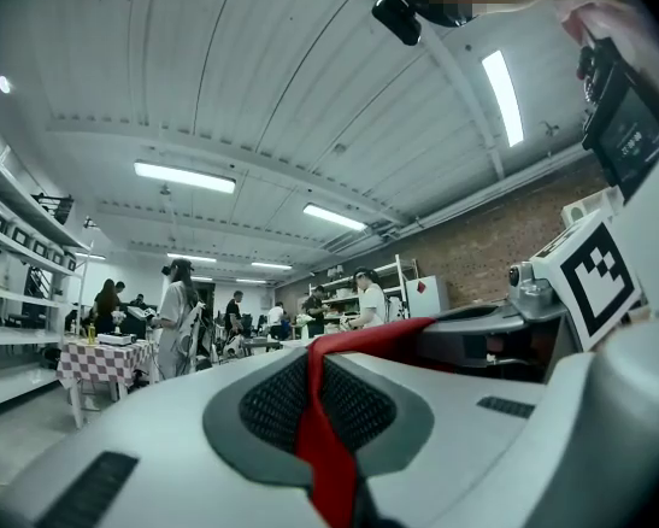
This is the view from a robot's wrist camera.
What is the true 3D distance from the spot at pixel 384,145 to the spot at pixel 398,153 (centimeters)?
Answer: About 25.7 cm.
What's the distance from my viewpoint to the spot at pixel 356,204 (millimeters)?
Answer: About 2850 mm.
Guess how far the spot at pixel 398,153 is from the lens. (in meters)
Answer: About 2.104 m.
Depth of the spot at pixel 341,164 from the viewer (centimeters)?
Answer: About 224.6 cm.
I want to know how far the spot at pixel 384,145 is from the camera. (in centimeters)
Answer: About 196.9 cm.
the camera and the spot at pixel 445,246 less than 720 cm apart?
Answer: Yes.
